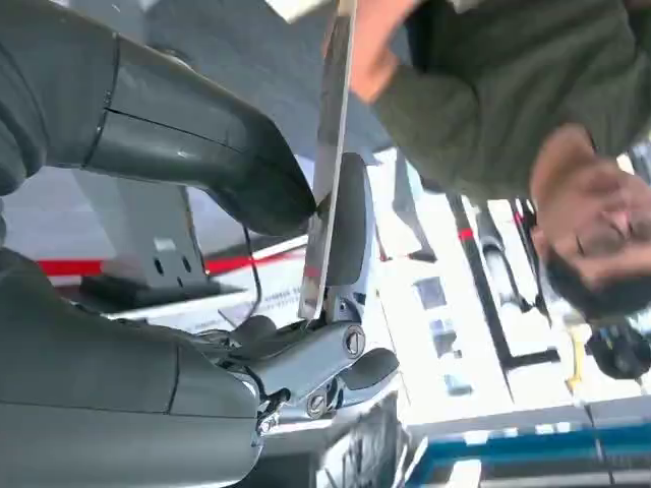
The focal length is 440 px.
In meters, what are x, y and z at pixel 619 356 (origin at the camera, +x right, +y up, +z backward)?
(0.997, -0.381, -1.514)

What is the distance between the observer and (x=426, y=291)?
5.652m

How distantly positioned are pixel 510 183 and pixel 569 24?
268 mm

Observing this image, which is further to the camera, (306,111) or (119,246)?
(306,111)

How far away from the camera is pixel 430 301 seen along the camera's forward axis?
5.631 metres

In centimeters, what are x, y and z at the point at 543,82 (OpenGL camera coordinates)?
(35.6, 26.3, -72.9)

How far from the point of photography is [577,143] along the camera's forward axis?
0.724 m

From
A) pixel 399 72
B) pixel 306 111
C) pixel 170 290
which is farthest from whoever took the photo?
pixel 306 111

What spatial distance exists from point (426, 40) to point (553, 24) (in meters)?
0.205

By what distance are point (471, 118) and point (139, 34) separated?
1150 mm

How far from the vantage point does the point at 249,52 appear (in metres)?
1.926

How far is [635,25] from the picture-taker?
2.503ft

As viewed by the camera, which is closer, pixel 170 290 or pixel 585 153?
pixel 585 153

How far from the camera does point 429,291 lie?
5.633 m

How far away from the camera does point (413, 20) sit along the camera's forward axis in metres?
0.835

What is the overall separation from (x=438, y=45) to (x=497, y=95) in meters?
0.147

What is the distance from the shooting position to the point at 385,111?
710 mm

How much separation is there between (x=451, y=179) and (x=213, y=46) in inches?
56.14

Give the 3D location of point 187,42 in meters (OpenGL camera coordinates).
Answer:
(-0.549, 0.805, -1.729)

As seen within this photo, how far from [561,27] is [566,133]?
17.0 centimetres

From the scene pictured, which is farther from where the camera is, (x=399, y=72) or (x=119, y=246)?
(x=119, y=246)

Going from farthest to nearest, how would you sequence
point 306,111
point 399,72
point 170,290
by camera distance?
point 306,111, point 170,290, point 399,72

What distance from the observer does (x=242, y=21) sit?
1718 mm
